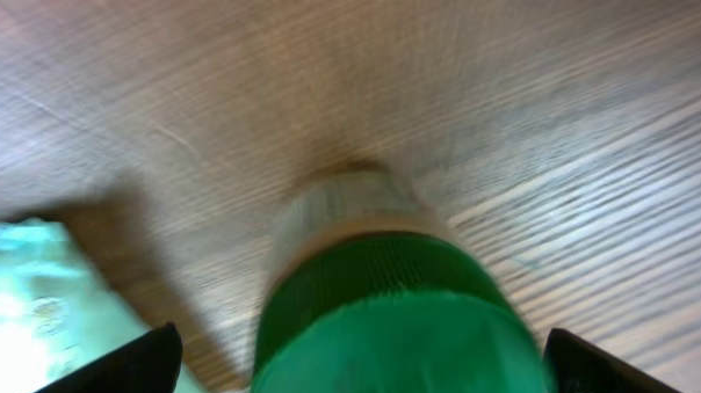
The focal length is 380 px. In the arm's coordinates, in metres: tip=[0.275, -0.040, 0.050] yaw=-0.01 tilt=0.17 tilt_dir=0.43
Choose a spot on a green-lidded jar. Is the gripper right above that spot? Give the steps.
Green-lidded jar: pixel (395, 337)
Going straight down, the gripper lands at: (338, 237)
Gap right in the picture ≈ 0.004 m
Gap up in the picture ≈ 0.018 m (as if seen from straight overhead; perspective puts the point's pixel below the landing spot)
Picture right, in the arm's axes = (cos(yaw), sin(yaw)) = (cos(-0.01), sin(-0.01)) = (1.000, -0.010)
Picture up, in the arm's axes = (-sin(yaw), cos(yaw)) = (0.010, 1.000)
Move = gap right × picture right + gap up × picture up = 0.004 × (1.000, -0.010) + 0.018 × (0.010, 1.000) = (0.004, 0.018) m
New position = tip + move = (0.275, -0.040) + (0.004, 0.018) = (0.279, -0.022) m
Length of the move = √(0.004² + 0.018²) = 0.018 m
Lined up (within 0.02 m)? 0.018 < 0.02, so yes
